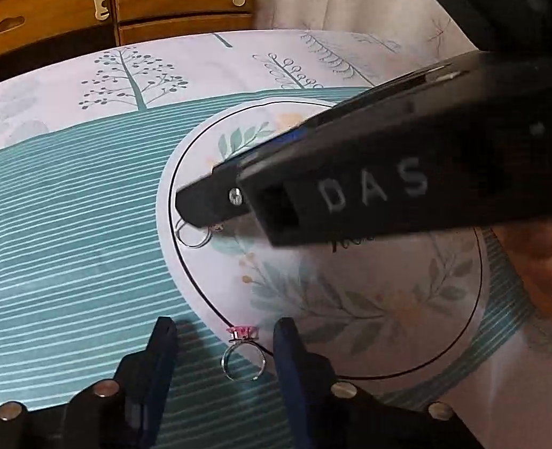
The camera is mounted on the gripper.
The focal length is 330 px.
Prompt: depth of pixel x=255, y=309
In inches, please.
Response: 5.4 in.

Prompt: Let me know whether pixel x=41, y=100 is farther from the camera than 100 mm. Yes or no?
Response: Yes.

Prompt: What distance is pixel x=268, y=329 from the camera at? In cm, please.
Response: 13.2 cm.

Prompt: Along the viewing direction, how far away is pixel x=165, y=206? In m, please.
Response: 0.160 m.

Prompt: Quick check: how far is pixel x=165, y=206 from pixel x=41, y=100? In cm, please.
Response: 16.7 cm.

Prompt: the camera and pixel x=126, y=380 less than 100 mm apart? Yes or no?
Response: Yes.

